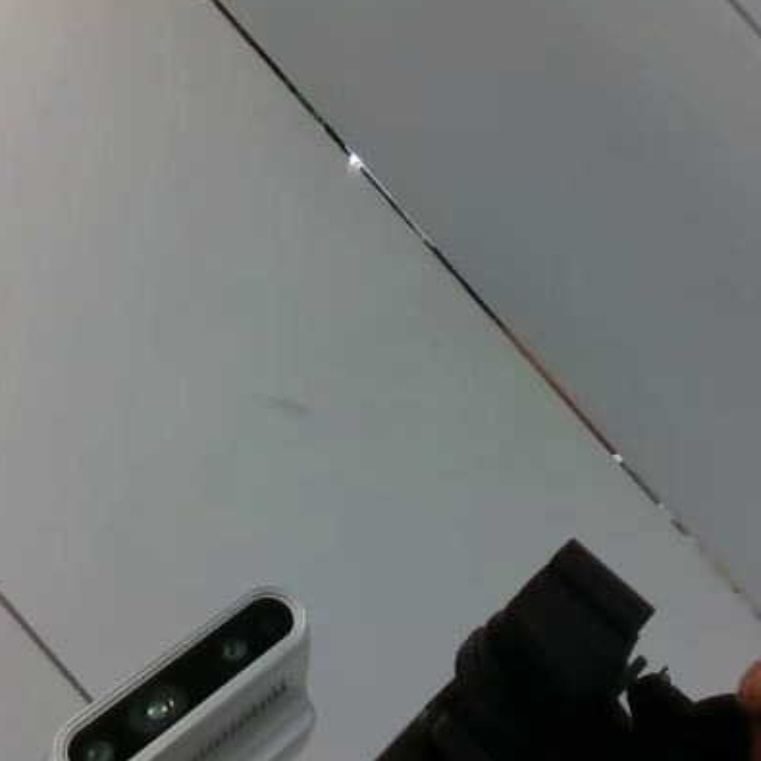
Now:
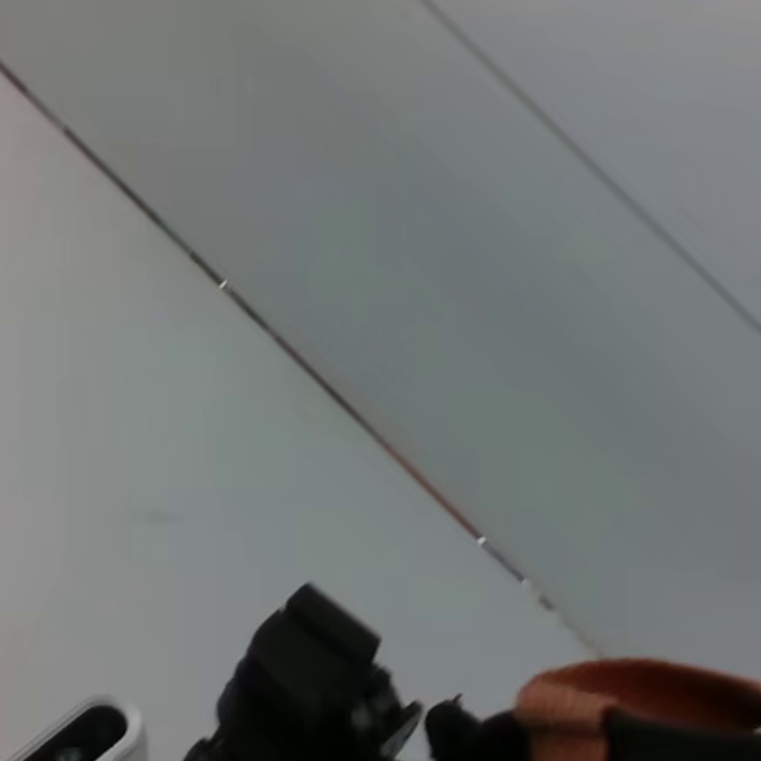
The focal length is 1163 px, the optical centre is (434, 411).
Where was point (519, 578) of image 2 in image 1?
[655, 501]
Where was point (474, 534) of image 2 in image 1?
[611, 451]
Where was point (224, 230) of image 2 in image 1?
[379, 123]
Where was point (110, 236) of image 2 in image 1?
[264, 124]
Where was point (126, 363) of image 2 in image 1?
[273, 256]
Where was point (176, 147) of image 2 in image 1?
[336, 34]
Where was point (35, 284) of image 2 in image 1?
[188, 170]
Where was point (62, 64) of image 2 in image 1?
out of view
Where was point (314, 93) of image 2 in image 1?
out of view
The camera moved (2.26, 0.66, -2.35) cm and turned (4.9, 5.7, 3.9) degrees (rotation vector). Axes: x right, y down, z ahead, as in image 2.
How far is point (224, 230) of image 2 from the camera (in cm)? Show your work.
Same point in image 1: (379, 123)
Lens distortion: small
With the camera's turn undone = (379, 123) rotated by (-4.9, -5.7, -3.9) degrees = (248, 232)
Parallax in x = 248 - 224 = 24 px
Pixels from centre = 248 - 434 = -186 px
Depth = (focal length * move right - pixels from centre * move ahead) / parallax = (1163 * 2.26 - (-186) * (-2.35)) / 24 = (2628.38 - 437.1) / 24 = 2191.28 / 24 = 91.3 cm
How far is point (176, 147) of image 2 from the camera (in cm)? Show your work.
Same point in image 1: (336, 34)
Lens distortion: small
With the camera's turn undone = (336, 34) rotated by (-4.9, -5.7, -3.9) degrees = (200, 148)
Parallax in x = 200 - 176 = 24 px
Pixels from centre = 200 - 434 = -234 px
Depth = (focal length * move right - pixels from centre * move ahead) / parallax = (1163 * 2.26 - (-234) * (-2.35)) / 24 = (2628.38 - 549.9) / 24 = 2078.48 / 24 = 86.6 cm
